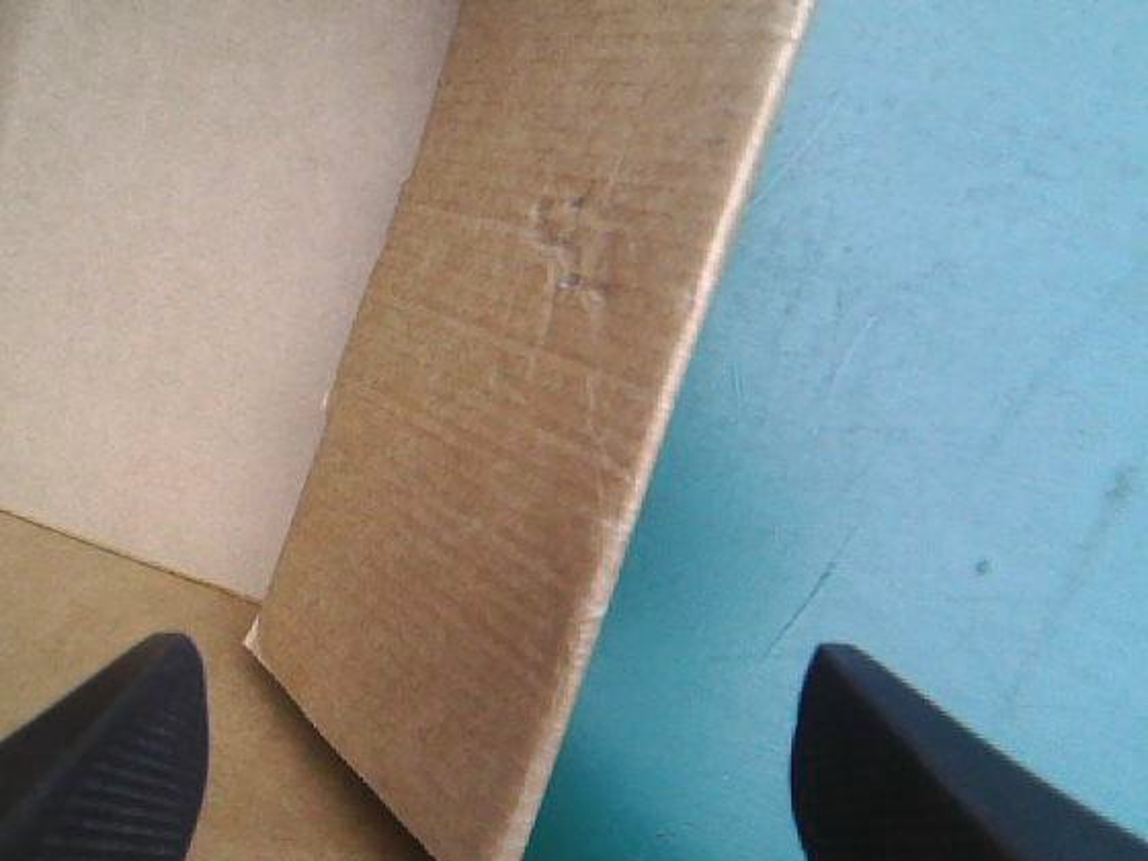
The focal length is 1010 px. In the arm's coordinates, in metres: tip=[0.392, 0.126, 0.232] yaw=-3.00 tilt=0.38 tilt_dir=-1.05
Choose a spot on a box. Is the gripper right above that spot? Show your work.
Box: at (119, 214)
Going straight down, the gripper lands at: (536, 634)
Gap right in the picture ≈ -0.128 m
Gap up in the picture ≈ 0.091 m
Picture right, in the arm's axes = (cos(yaw), sin(yaw)) = (cos(-3.00), sin(-3.00)) = (-0.990, -0.141)
Picture up, in the arm's axes = (-sin(yaw), cos(yaw)) = (0.141, -0.990)
Move = gap right · picture right + gap up · picture up = -0.128 · (-0.990, -0.141) + 0.091 · (0.141, -0.990) = (0.140, -0.072) m
New position = tip + move = (0.392, 0.126) + (0.140, -0.072) = (0.532, 0.054) m
Length of the move = √(0.140² + (-0.072)²) = 0.157 m
Lined up (within 0.02 m)? 0.157 ≥ 0.02, so no
